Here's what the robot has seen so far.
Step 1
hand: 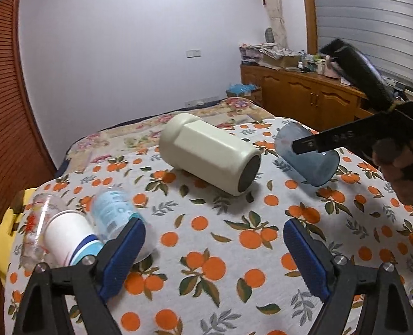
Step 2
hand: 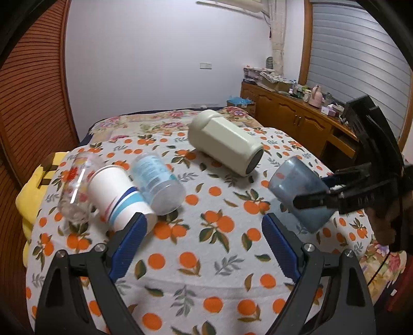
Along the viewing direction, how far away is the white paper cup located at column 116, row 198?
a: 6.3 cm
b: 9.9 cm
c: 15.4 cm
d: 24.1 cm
c

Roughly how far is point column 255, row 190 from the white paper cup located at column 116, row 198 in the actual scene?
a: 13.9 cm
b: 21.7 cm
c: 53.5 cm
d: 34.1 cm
b

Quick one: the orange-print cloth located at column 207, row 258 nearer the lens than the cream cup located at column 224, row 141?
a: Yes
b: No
a

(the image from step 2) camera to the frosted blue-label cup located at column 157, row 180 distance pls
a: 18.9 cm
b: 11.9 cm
a

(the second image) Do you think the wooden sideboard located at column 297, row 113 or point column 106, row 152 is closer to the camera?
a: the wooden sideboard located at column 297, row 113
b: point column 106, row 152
b

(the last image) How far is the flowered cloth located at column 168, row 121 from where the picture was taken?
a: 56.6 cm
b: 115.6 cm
b

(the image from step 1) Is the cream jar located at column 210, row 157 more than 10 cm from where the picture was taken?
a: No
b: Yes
b

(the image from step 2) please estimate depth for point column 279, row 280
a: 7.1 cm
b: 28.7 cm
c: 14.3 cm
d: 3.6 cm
c

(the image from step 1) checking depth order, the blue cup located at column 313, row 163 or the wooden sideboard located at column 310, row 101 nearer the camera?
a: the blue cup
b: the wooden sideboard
a

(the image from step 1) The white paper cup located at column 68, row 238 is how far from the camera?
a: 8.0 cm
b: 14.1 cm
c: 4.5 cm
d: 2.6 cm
b

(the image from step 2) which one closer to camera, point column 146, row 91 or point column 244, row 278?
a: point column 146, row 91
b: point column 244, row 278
b

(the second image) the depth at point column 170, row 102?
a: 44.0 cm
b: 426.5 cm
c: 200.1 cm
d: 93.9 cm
c

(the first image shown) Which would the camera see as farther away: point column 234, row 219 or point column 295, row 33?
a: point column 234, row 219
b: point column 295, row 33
b

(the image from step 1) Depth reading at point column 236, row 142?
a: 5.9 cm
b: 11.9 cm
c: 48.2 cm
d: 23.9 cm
d

